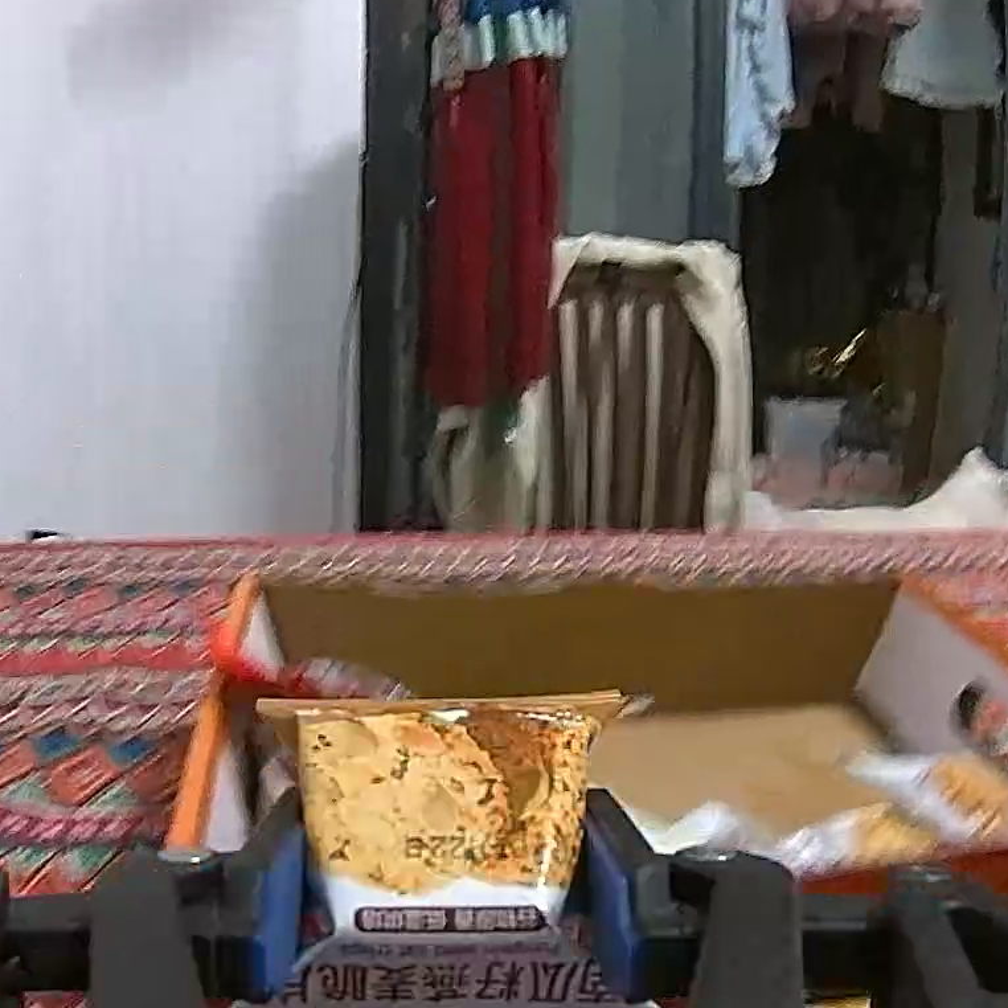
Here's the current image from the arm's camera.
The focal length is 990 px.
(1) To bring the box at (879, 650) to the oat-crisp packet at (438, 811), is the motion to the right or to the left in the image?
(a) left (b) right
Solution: a
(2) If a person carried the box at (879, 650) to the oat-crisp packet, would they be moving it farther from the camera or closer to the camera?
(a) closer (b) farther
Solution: a
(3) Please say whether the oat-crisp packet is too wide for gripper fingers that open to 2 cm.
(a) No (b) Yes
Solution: b
